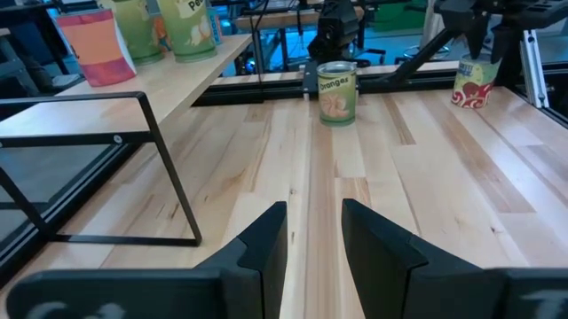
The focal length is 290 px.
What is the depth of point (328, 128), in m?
0.52
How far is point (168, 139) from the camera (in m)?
0.55
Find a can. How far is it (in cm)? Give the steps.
Location: (335, 72)
Endpoints: (336, 61), (338, 125)
Size in the image = sqrt((338 - 336)^2 + (125 - 61)^2) = 64 px
Actual size ≈ 11.0 cm
Depth = focal length * actual size / size in the image = 290 * 11.0 / 64 = 49.8 cm
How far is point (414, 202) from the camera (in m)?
0.35
